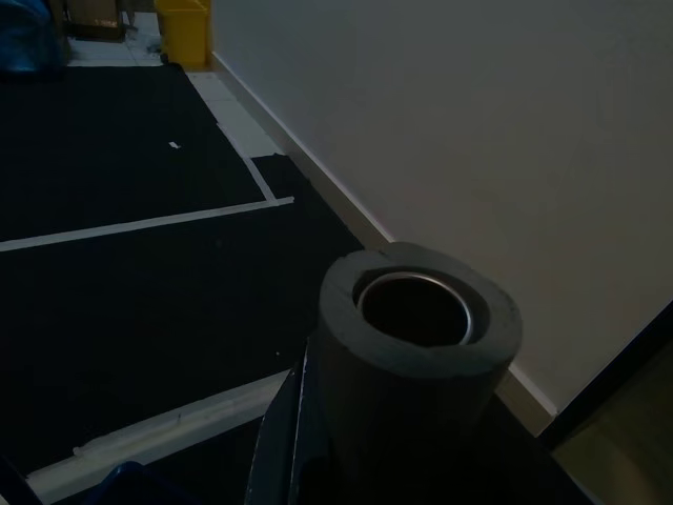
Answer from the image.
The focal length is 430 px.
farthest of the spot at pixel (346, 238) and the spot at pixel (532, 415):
The spot at pixel (346, 238).
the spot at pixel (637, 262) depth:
22.1 in.
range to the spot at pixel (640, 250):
21.9 in.
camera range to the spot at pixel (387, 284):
2.6 in.
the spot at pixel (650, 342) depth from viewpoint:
22.1 in.
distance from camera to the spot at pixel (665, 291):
21.4 in.
